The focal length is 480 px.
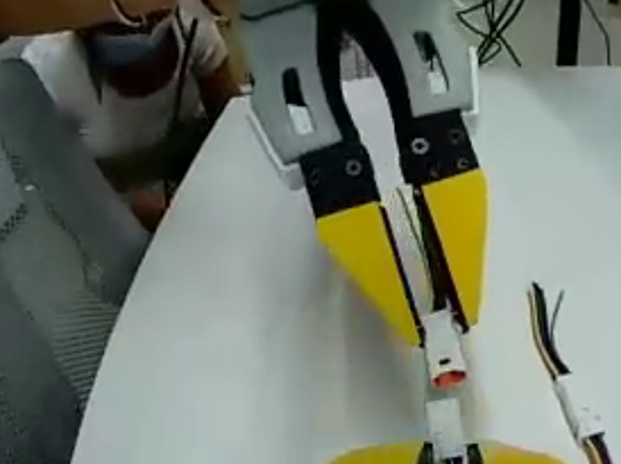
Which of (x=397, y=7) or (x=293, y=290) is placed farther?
(x=293, y=290)

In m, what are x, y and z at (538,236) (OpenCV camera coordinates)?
(0.141, 0.003, 0.271)

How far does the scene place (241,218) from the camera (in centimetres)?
35.0

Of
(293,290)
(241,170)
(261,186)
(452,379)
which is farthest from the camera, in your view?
(241,170)

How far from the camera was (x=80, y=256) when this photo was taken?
0.966ft

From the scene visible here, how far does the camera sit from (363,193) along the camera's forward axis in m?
0.148

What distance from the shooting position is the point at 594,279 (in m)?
0.232

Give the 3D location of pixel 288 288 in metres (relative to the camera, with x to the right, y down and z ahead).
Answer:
(-0.013, 0.033, 0.280)

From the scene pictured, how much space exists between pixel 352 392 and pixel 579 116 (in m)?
0.356

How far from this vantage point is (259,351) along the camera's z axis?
24.5 cm

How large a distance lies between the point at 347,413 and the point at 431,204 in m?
0.112

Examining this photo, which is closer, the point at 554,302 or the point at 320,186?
the point at 320,186

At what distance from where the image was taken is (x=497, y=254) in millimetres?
266

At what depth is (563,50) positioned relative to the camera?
654mm

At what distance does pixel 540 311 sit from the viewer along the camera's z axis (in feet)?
0.729

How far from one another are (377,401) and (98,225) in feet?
0.744

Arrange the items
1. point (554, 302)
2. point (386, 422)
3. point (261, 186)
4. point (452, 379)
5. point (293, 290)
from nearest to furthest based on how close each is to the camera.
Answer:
point (452, 379) < point (386, 422) < point (554, 302) < point (293, 290) < point (261, 186)

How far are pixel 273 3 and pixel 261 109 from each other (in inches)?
1.54

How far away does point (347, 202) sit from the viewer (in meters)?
0.148

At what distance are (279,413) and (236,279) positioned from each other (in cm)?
10.4

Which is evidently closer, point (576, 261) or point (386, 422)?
point (386, 422)

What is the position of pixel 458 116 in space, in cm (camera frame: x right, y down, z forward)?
(4.7, -3.8, 14.6)

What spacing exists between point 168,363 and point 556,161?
0.315 m
